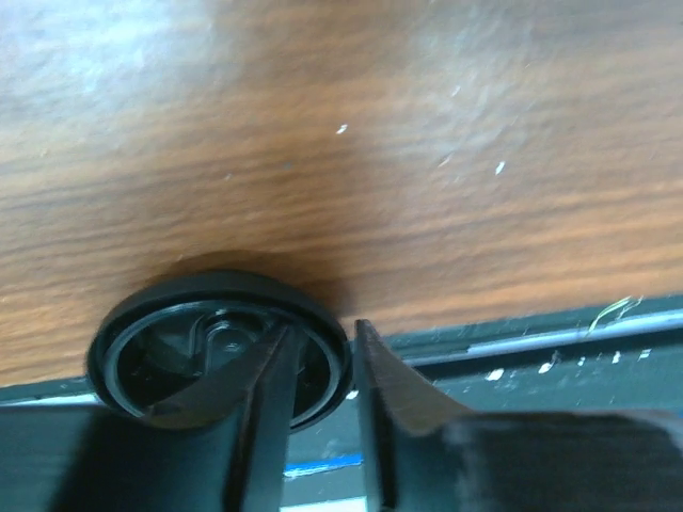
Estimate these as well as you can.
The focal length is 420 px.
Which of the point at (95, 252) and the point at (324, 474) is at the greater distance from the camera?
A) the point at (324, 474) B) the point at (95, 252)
A
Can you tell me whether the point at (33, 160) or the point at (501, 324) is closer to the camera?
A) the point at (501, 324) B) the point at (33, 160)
B
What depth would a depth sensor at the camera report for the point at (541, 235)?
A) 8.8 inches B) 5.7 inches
B
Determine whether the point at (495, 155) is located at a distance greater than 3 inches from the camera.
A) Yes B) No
A
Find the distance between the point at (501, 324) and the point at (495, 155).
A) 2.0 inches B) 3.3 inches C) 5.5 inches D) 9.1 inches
B
